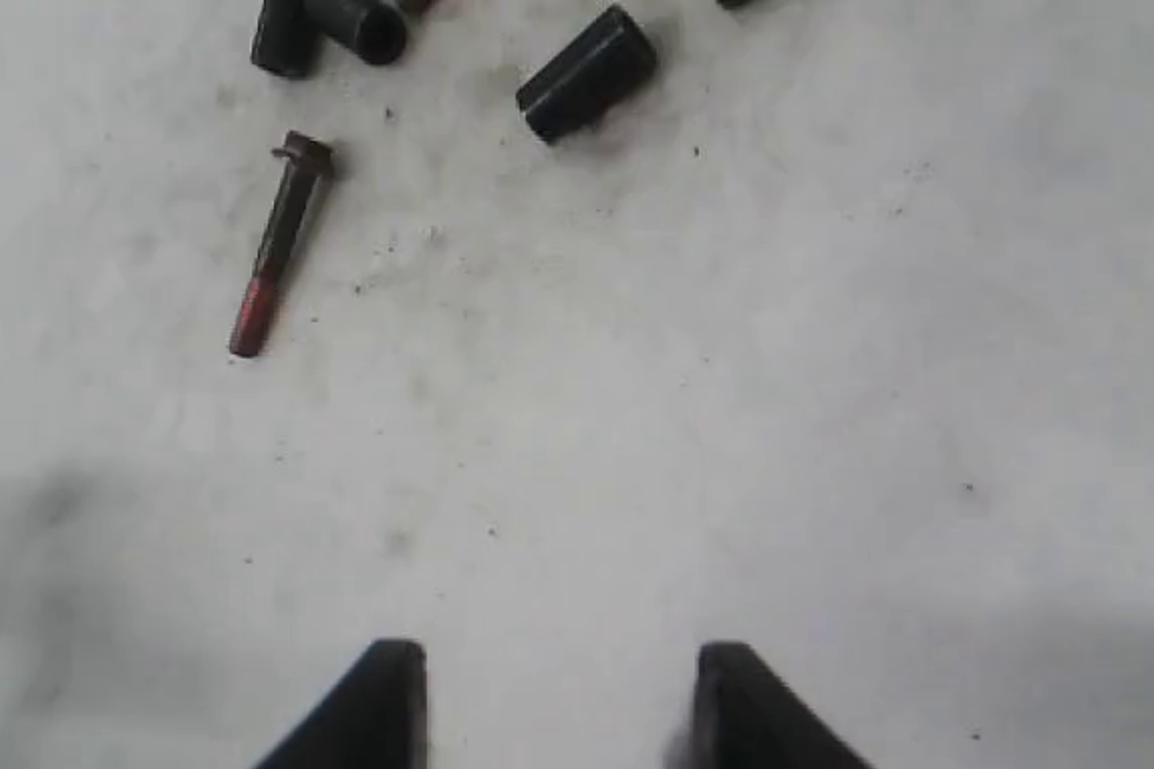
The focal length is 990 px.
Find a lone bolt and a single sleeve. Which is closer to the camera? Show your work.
Lone bolt: at (278, 242), depth ≈ 31.8 cm
Single sleeve: at (585, 75), depth ≈ 24.8 cm
Compare the depths: 24.8 < 31.8
Answer: single sleeve
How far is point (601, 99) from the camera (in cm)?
25.5
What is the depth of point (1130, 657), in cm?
18.0
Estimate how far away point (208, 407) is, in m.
0.336
